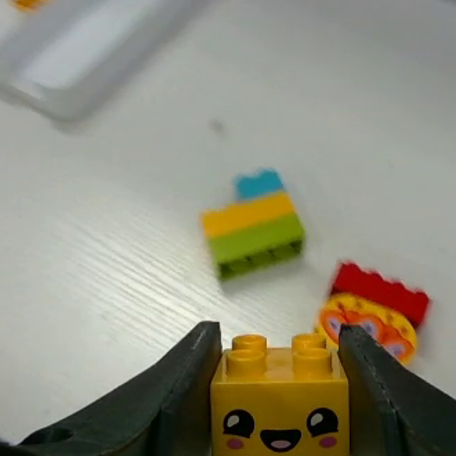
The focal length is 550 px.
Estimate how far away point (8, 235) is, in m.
0.382
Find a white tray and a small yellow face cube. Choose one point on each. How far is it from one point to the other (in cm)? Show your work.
White tray: pixel (57, 57), depth ≈ 45.8 cm
Small yellow face cube: pixel (278, 400), depth ≈ 12.0 cm
Difference across the image ≈ 27.5 cm
Depth difference = 45.8 − 12.0 = 33.8 cm
Distance = √(difference across the image² + depth difference²) = √(27.5² + 33.8²) = 43.6 cm
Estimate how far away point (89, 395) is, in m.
0.335
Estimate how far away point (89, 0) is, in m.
0.491
